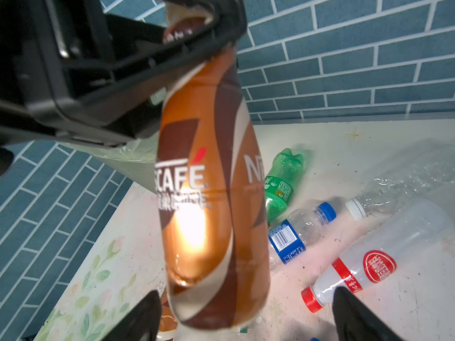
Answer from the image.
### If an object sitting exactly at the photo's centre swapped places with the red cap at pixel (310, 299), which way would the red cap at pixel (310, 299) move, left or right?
left

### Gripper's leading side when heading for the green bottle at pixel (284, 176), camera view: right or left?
right

